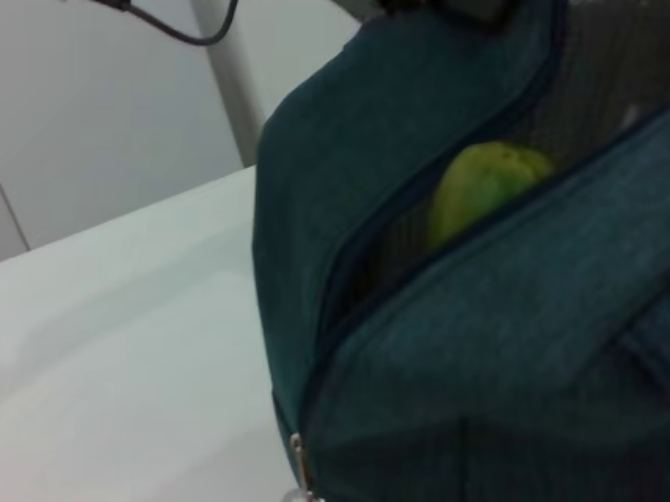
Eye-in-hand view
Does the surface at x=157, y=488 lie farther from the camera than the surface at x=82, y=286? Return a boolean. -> false
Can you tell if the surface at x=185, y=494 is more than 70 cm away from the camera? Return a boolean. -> false
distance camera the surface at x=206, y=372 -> It's about 53.6 cm away.
